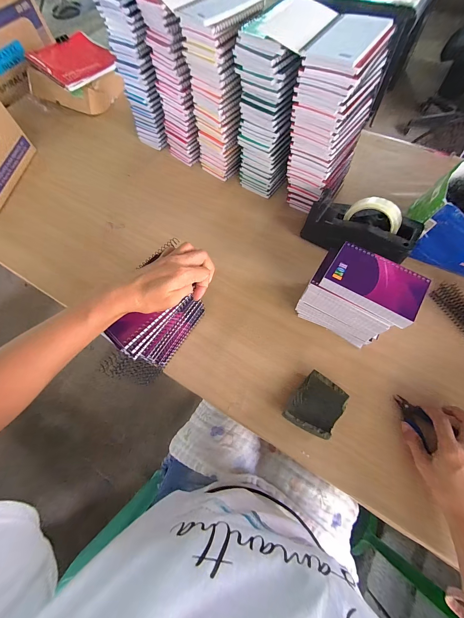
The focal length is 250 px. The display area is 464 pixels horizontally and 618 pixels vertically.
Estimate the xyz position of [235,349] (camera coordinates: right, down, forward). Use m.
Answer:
(0.006, 0.077, 0.480)

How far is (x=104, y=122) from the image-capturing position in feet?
2.731

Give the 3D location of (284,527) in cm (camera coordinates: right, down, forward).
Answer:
(6.6, 27.5, 32.1)

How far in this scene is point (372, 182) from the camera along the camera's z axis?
0.648m

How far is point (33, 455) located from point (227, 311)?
51.54 inches

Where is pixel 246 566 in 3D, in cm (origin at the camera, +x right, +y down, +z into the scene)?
(1.2, 21.3, 21.1)

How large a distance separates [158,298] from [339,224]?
38.8 centimetres

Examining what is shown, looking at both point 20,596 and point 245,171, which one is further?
point 245,171

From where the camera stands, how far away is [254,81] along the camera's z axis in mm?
451

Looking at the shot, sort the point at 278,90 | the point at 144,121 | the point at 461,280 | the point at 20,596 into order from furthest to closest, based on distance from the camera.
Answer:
1. the point at 144,121
2. the point at 461,280
3. the point at 278,90
4. the point at 20,596

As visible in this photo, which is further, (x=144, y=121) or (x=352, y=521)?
(x=144, y=121)

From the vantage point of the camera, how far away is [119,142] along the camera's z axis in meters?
0.771

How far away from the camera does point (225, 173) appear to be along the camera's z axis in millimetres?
663

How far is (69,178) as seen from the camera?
2.346ft

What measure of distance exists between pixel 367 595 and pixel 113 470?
1123 millimetres

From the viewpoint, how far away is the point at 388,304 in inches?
13.95

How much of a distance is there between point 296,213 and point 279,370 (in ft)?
1.231

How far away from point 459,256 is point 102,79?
109.1cm

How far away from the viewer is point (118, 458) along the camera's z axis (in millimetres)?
1254

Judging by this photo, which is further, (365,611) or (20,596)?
(365,611)

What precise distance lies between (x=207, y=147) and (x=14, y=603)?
76.9cm

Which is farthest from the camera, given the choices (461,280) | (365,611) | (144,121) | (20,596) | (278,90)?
(144,121)

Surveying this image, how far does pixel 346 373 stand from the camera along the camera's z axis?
436 millimetres
